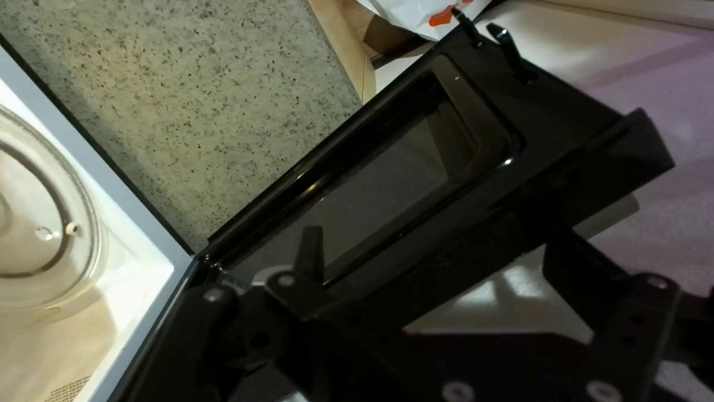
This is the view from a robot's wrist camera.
* **the spot at [500, 224] distance to camera:** 151 millimetres
* **the spot at [247, 31]–the spot at [238, 157] distance:** 132 millimetres
* **distance the spot at [506, 360] to the spot at [500, 224]:** 72 millimetres
